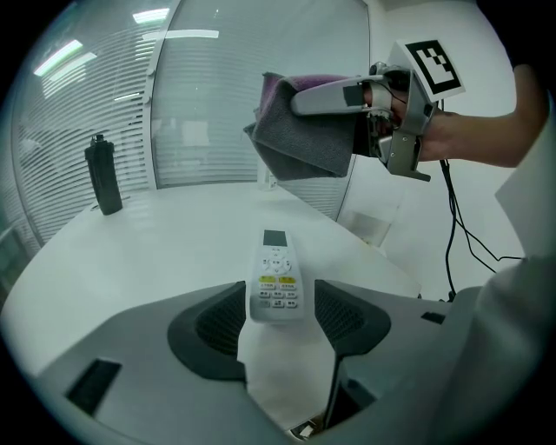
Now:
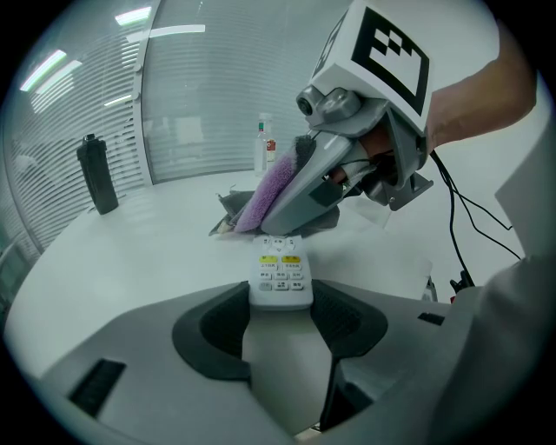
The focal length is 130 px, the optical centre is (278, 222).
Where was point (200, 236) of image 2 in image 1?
[203, 248]
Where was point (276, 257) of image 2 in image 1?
[274, 276]
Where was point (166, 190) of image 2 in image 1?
[169, 193]
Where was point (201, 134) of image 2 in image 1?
[207, 138]
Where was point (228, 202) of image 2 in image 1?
moved
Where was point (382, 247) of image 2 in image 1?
[374, 268]
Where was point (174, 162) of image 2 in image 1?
[178, 164]
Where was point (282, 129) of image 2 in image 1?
hidden
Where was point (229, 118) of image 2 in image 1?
[236, 126]
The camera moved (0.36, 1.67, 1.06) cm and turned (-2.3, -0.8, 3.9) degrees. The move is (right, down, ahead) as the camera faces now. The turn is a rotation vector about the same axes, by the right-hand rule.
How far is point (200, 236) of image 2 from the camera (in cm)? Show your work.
Same point in image 1: (203, 248)
Lens distortion: too large to triangulate
Depth ≈ 15.5 cm
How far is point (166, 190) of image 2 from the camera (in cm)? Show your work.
Same point in image 1: (169, 193)
Lens distortion: too large to triangulate
Depth ≈ 30.6 cm
